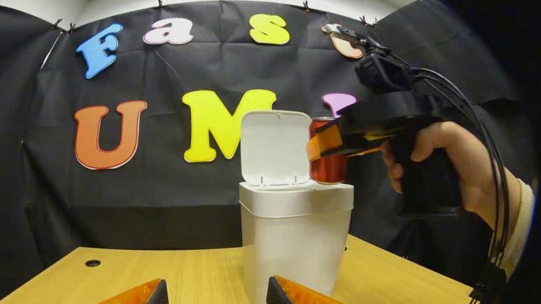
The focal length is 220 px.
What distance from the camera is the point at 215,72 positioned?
2.496ft

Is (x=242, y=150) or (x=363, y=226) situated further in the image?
(x=363, y=226)

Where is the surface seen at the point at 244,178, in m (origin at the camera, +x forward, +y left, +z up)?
(0.480, 0.056, -0.066)

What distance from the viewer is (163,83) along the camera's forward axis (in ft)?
2.27

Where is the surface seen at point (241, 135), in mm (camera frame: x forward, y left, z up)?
(483, 63, 41)

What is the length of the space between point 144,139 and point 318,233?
2.016ft

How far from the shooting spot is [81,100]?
56.9 cm

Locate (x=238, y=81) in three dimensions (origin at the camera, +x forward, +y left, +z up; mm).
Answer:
(788, 104, 304)

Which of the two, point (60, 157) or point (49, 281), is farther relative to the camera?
point (60, 157)

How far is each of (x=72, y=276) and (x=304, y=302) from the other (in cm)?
60.7

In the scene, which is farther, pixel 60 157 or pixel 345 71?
pixel 345 71

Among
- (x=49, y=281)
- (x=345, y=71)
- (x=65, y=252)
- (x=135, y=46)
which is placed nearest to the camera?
(x=49, y=281)

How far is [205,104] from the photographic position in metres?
0.72

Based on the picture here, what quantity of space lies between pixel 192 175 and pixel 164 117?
249 mm

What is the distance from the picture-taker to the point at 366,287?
0.39m

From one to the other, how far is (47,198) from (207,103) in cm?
71.6

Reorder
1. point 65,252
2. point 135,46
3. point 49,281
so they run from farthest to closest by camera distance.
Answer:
point 135,46 → point 65,252 → point 49,281

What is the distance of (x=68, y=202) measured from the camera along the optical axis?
0.49 m

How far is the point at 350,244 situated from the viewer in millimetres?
687

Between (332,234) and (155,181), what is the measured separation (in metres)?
0.55

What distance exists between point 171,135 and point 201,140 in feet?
0.34

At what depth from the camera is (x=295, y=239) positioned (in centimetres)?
30.6

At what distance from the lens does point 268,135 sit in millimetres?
501
